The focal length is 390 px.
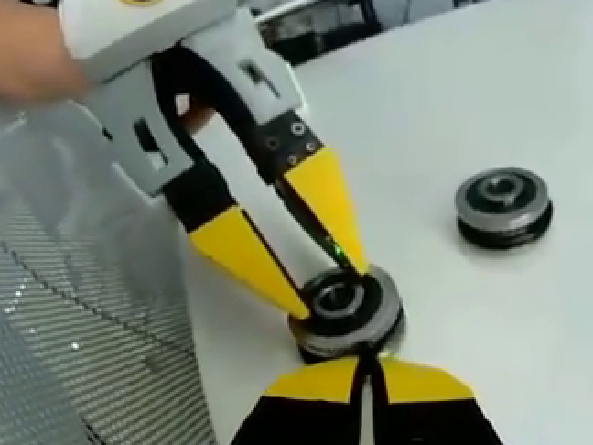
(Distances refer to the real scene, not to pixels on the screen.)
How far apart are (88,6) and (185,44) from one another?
0.143 ft

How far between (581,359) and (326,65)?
1.786ft

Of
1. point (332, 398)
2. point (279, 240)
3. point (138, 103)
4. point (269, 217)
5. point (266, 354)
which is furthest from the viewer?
point (269, 217)

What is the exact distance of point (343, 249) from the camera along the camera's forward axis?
140mm

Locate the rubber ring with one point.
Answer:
(346,347)

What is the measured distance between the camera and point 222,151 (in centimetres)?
38.7

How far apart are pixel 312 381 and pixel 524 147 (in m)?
0.188

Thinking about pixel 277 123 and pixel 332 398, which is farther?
pixel 277 123

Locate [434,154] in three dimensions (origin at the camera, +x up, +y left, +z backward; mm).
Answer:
(42, -87, -230)

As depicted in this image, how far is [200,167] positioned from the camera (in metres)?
0.138

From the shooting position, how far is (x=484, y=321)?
0.125 meters

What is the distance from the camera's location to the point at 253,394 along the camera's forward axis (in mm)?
140

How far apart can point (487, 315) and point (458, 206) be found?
51 millimetres

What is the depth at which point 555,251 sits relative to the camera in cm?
13.3

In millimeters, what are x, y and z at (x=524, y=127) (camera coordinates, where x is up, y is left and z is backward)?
(60, -148, -216)

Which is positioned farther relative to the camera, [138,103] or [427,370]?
[138,103]

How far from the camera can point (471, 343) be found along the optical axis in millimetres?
121

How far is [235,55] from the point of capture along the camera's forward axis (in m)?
0.139
